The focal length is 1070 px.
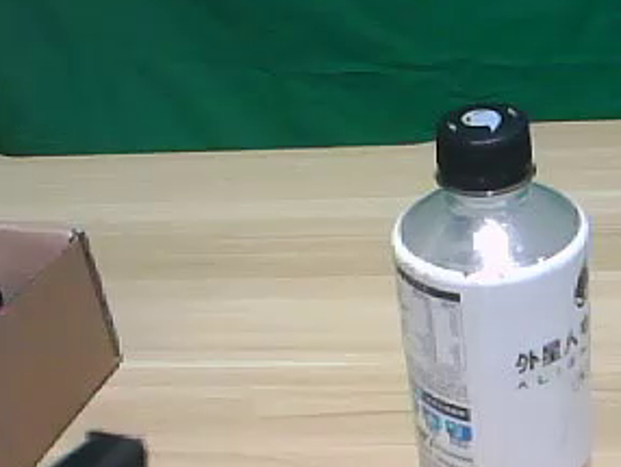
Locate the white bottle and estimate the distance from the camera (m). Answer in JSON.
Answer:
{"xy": [498, 376], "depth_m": 0.339}

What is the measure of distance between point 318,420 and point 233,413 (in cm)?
4.3

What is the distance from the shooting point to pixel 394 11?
28.17 inches

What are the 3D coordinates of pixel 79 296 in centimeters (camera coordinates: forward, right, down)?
(53.3, -11.0, 3.1)

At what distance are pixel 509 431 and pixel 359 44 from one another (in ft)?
1.409

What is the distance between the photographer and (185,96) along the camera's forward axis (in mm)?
776

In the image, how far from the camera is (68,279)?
0.523m

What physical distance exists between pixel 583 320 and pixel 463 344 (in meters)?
0.042

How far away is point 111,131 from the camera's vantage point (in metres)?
0.802

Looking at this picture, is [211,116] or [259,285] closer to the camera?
[259,285]

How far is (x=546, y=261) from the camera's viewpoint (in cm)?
32.2

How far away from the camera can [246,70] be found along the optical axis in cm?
75.7

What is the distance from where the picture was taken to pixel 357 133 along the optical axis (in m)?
0.767

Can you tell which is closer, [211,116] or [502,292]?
[502,292]

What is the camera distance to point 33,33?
77.3cm

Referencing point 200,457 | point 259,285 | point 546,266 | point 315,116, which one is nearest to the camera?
point 546,266

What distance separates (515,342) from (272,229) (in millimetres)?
354

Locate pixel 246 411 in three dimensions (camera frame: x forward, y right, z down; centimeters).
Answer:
(52.2, -3.1, 8.6)
